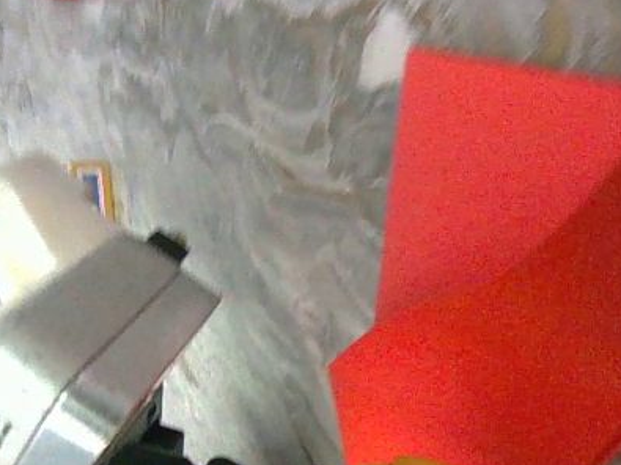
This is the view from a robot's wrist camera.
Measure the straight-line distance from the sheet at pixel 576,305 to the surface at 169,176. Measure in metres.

Around 0.188 m.

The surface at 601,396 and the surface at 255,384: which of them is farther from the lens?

The surface at 255,384.

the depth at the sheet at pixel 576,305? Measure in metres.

Around 0.091 m.

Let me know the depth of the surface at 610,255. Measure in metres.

Around 0.085 m.

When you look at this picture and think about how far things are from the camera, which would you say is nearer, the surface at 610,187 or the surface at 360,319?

The surface at 610,187.

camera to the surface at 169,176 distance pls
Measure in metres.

Around 0.250 m.

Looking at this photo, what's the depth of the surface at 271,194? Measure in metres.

Around 0.180 m.

